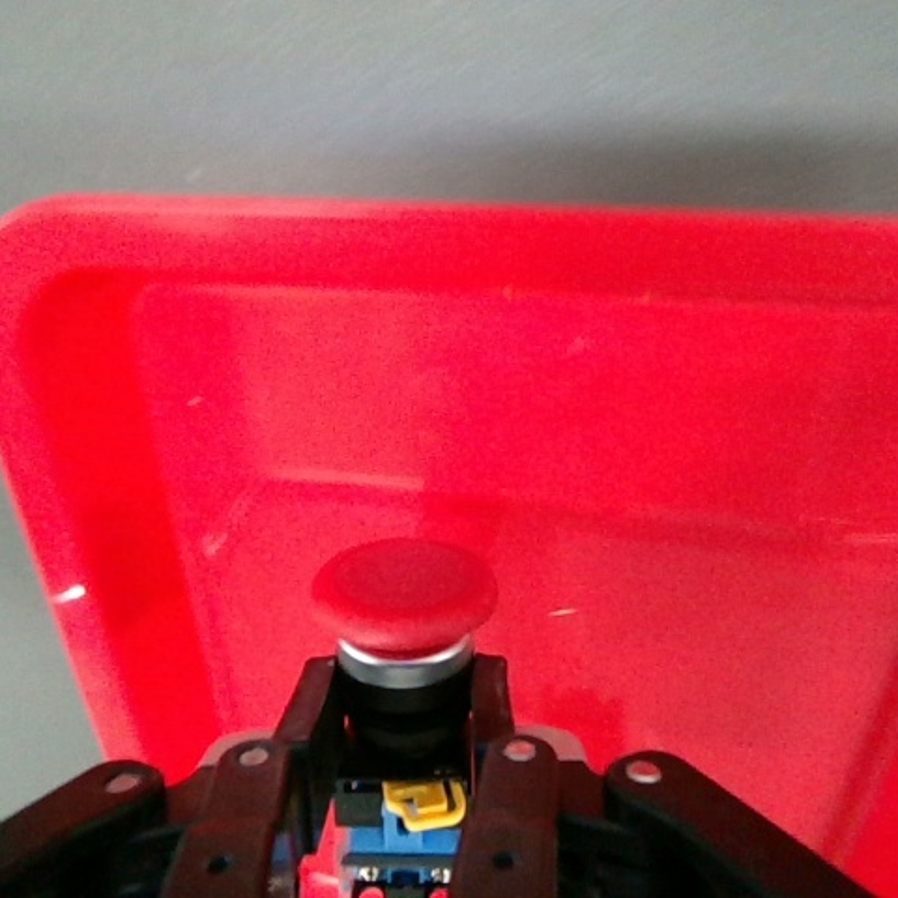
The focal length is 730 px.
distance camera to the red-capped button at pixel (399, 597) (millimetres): 141
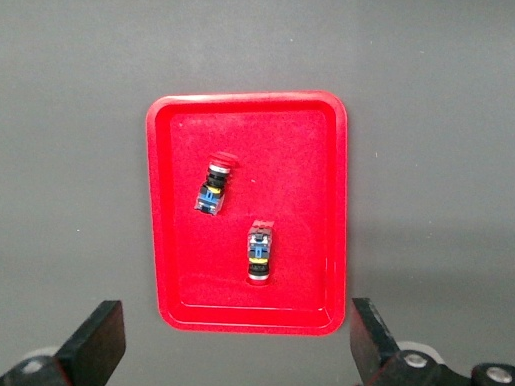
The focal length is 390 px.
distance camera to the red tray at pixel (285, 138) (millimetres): 525
